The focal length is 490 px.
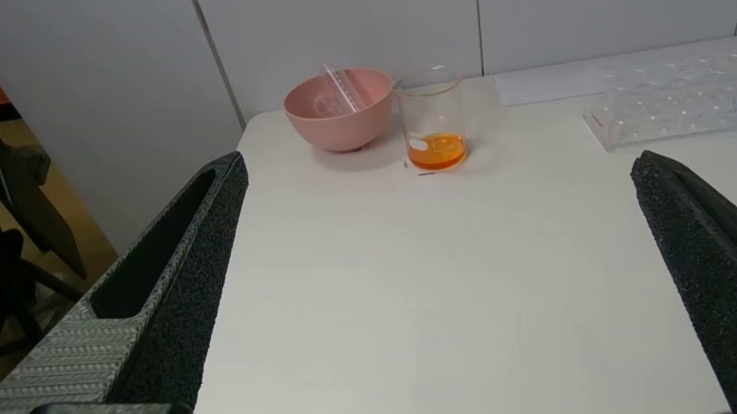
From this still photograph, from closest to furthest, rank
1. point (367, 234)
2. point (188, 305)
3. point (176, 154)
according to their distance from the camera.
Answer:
point (188, 305), point (367, 234), point (176, 154)

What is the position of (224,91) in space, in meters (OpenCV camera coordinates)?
(-0.233, -0.188, 0.807)

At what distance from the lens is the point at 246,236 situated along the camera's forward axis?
1.875ft

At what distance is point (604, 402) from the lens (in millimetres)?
345

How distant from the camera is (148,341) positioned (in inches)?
2.99

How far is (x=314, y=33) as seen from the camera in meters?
0.73

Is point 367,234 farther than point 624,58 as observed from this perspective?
No

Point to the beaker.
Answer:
[434,111]

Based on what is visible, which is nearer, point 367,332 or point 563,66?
point 367,332

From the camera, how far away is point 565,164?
54.5 centimetres

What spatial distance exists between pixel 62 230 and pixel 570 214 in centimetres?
124.9

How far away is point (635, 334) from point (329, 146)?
16.36 inches

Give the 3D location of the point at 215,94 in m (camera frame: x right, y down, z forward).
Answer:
(-0.249, -0.184, 0.811)

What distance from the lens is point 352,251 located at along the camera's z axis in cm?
51.7

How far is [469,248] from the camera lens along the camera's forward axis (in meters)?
0.48

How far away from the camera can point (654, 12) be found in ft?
2.25

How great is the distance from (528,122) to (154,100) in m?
0.61
